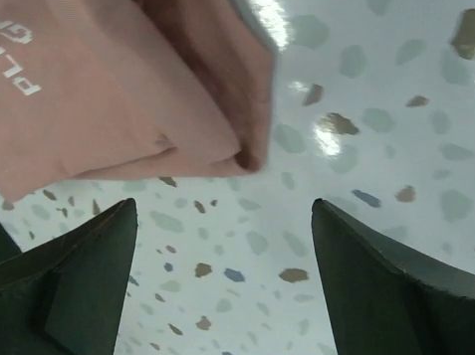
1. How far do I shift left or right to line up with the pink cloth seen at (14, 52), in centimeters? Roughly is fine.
11 cm left.
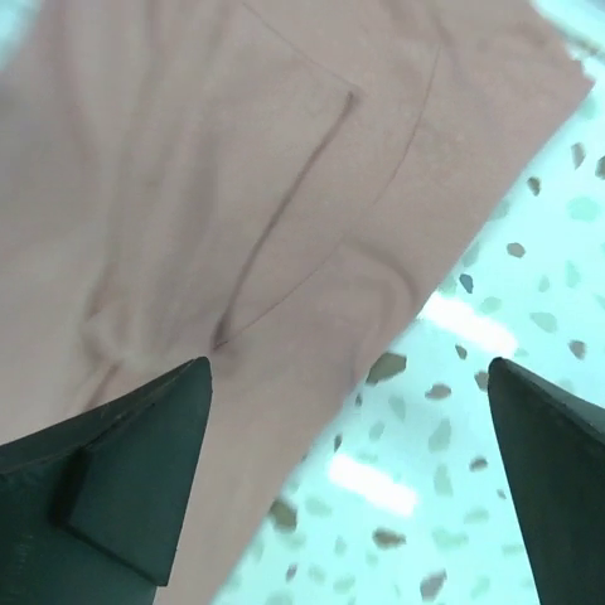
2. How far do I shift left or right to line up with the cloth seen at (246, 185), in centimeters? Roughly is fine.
5 cm left.
